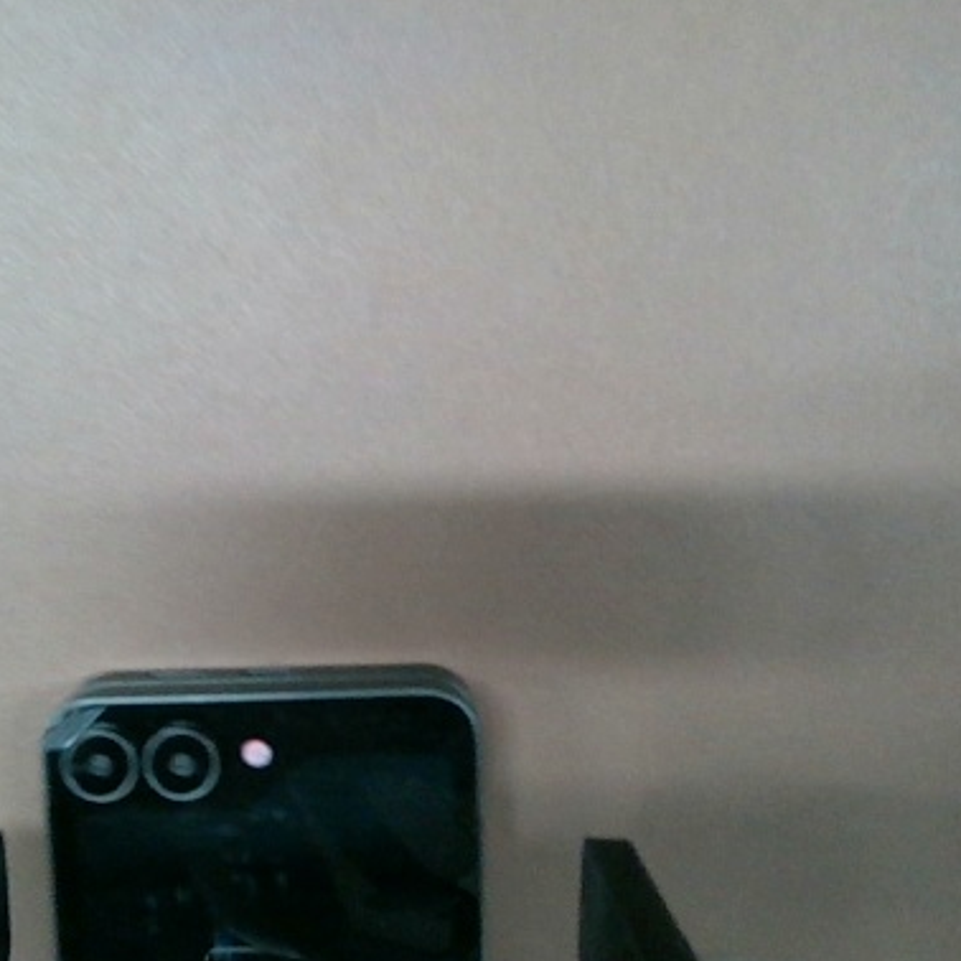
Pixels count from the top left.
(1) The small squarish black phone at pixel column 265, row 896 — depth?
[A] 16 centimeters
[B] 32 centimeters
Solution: A
